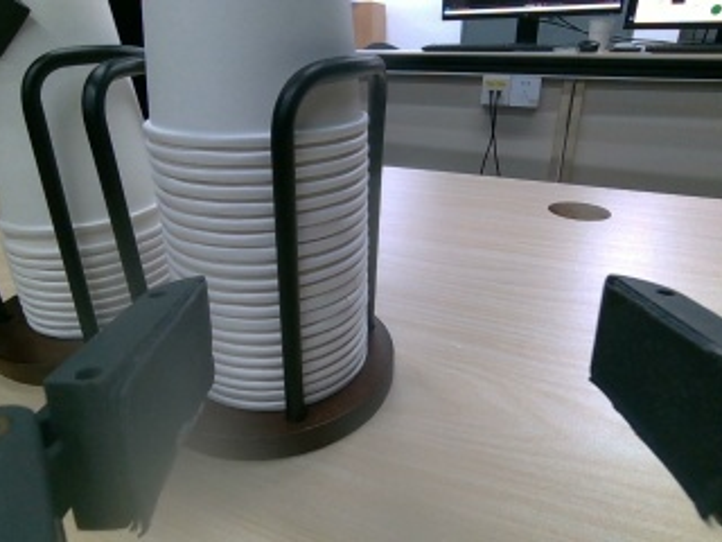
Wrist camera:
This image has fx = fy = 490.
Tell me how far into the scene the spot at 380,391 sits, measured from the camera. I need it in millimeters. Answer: ~194 mm
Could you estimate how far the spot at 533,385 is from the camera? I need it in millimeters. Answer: ~208 mm
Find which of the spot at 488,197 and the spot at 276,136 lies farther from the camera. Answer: the spot at 488,197
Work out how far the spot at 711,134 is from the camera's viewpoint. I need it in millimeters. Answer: ~1374 mm
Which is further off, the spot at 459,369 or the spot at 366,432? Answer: the spot at 459,369
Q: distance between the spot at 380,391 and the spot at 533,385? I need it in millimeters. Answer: ~68 mm
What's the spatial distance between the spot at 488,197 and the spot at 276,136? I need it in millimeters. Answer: ~348 mm
